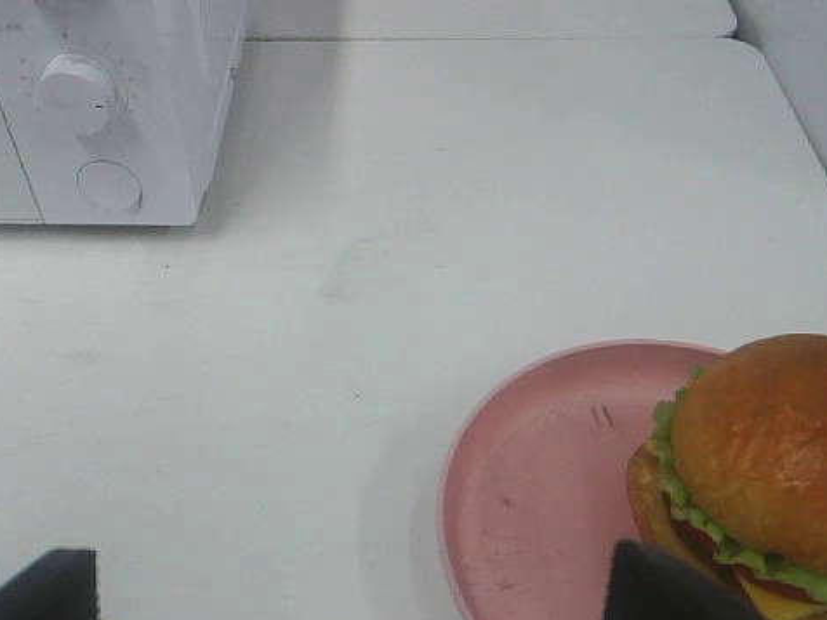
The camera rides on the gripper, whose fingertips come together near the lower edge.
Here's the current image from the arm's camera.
Input: What is the distance between the camera and the round pink plate @ (542,504)? A rough figure will do.
Output: 16 inches
Input: What is the distance between the camera and the burger @ (786,471)? A rough figure will do.
Output: 12 inches
Input: Based on this wrist cam shot, is the burger @ (786,471) left of where the TCP is now?
Output: No
Input: In this wrist-cam shot, is the round pink plate @ (542,504) on the left or the right side of the fingers?
Output: Right
